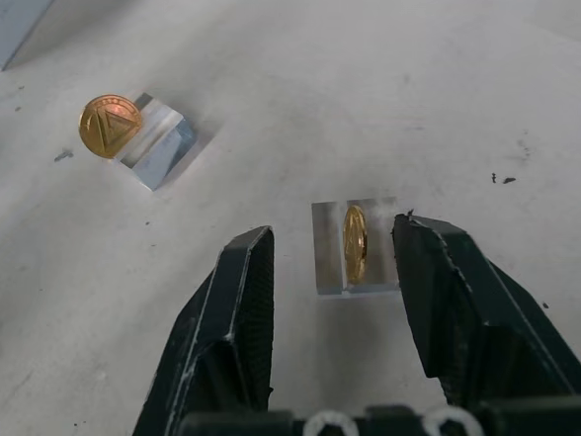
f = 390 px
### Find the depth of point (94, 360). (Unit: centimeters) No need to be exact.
It's 13 cm away.

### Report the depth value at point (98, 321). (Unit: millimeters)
Looks like 131 mm.

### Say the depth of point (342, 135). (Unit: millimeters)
I'd estimate 152 mm.

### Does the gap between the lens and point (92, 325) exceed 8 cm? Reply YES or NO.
YES

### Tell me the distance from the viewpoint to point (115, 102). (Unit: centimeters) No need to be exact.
14 cm or so.

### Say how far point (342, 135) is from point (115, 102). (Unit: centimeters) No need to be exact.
It's about 9 cm.

